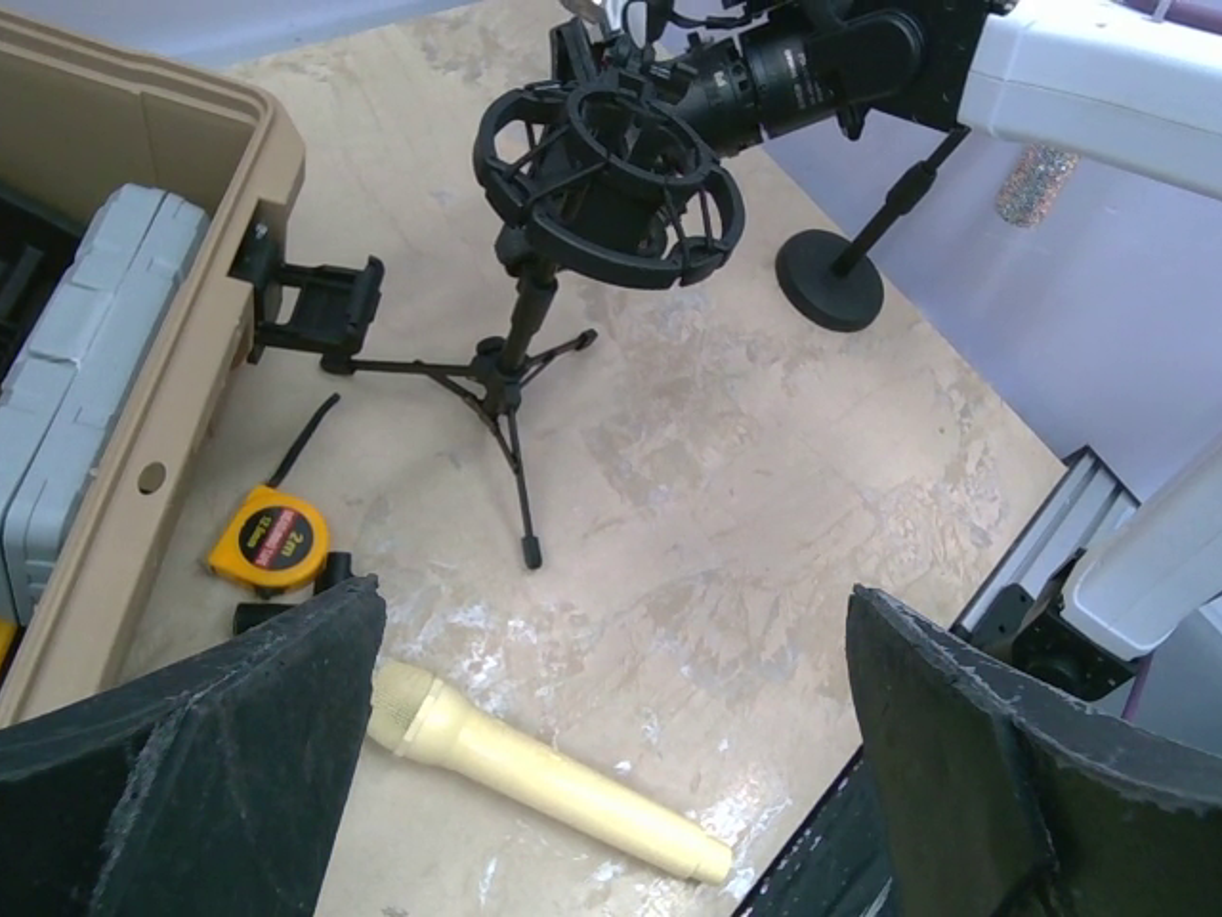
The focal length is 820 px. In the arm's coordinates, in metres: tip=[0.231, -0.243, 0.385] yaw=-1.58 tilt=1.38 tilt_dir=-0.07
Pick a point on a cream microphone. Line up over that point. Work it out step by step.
Cream microphone: pixel (430, 726)
Spot straight below the gripper: (419, 832)
Offset right in the image ~ -0.005 m
Offset up in the image ~ 0.046 m
Image right, in the arm's axes = (cos(yaw), sin(yaw)) = (cos(-1.58), sin(-1.58)) = (-0.009, -1.000)
Image up, in the arm's axes = (-sin(yaw), cos(yaw)) = (1.000, -0.009)
Move = offset right * image right + offset up * image up = -0.005 * (-0.009, -1.000) + 0.046 * (1.000, -0.009) = (0.046, 0.005) m
Goal = tip + move = (0.231, -0.243) + (0.046, 0.005) = (0.277, -0.238) m
Distance to move = sqrt(0.046**2 + 0.005**2) = 0.046 m
Lined up already (within 0.02 m)? 0.046 >= 0.02, so no
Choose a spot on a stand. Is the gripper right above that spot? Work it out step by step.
Stand: pixel (503, 367)
Spot straight below the gripper: (419, 832)
Offset right in the image ~ 0.007 m
Offset up in the image ~ 0.262 m
Image right, in the arm's axes = (cos(yaw), sin(yaw)) = (cos(-1.58), sin(-1.58)) = (-0.009, -1.000)
Image up, in the arm's axes = (-sin(yaw), cos(yaw)) = (1.000, -0.009)
Move = offset right * image right + offset up * image up = 0.007 * (-0.009, -1.000) + 0.262 * (1.000, -0.009) = (0.262, -0.009) m
Goal = tip + move = (0.231, -0.243) + (0.262, -0.009) = (0.493, -0.252) m
Distance to move = sqrt(0.262**2 + (-0.009)**2) = 0.262 m
Lined up (within 0.02 m)? 0.262 >= 0.02, so no
